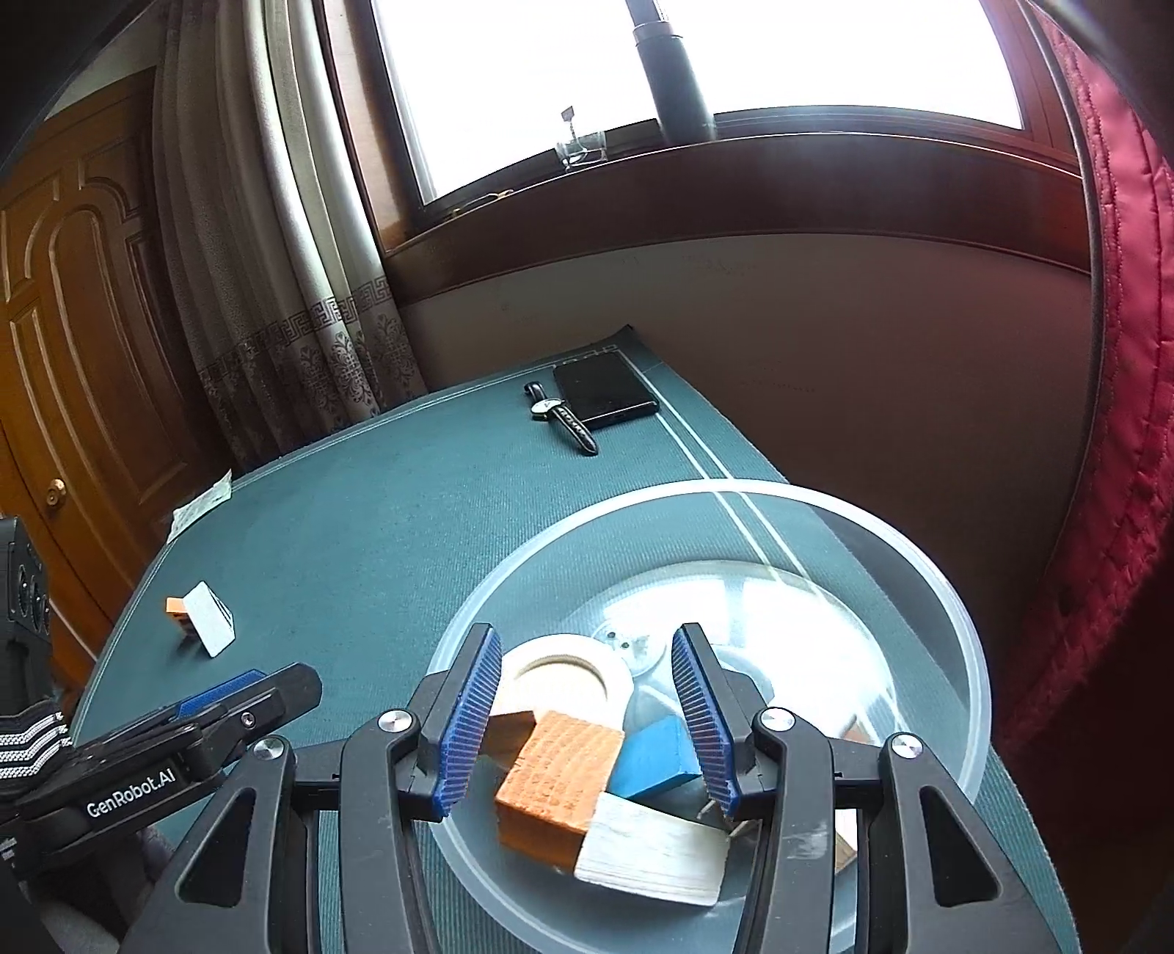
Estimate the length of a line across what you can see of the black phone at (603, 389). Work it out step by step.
Physical size ≈ 7.5 cm
Endpoints: (564, 400), (638, 380)
Size in pixels = √((638 - 564)² + (400 - 380)²) = 77 px
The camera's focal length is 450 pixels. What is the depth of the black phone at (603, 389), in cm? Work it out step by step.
Distance from the camera = focal length × physical size / size in pixels = 450 × 7.5 / 77 = 43.8 cm
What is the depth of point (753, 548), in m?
0.24
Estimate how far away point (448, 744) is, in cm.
7.5
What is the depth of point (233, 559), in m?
0.38
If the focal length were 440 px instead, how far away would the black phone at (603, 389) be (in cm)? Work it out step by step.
Distance from the camera = focal length × physical size / size in pixels = 440 × 7.5 / 77 = 42.9 cm
